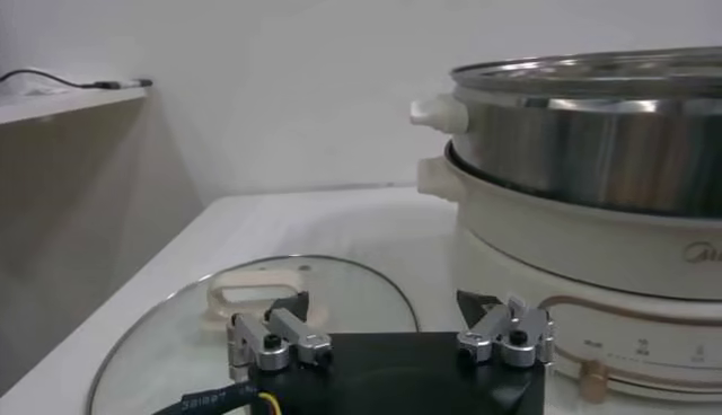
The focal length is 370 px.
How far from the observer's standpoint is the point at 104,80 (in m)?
0.636

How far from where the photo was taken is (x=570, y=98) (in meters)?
0.205

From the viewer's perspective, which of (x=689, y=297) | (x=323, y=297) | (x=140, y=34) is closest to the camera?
(x=689, y=297)

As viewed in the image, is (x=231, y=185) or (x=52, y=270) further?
(x=52, y=270)

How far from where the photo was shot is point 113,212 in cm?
73.6

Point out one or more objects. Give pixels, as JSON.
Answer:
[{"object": "glass lid", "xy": [158, 337]}]

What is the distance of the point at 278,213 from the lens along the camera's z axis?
0.610 m

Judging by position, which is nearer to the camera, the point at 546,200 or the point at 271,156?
the point at 546,200

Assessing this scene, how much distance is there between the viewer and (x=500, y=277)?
29.1 cm

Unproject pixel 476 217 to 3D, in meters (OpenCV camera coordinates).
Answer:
(0.092, 0.005, 0.304)

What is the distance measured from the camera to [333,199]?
65.8cm

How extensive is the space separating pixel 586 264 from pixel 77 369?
0.422m

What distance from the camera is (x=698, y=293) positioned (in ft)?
0.703

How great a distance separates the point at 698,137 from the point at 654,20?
545 mm

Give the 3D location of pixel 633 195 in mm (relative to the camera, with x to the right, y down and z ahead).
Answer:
(148, -8, 202)

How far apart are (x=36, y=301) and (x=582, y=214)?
1087mm

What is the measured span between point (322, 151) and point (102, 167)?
16.66 inches

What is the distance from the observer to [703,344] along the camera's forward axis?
8.77 inches
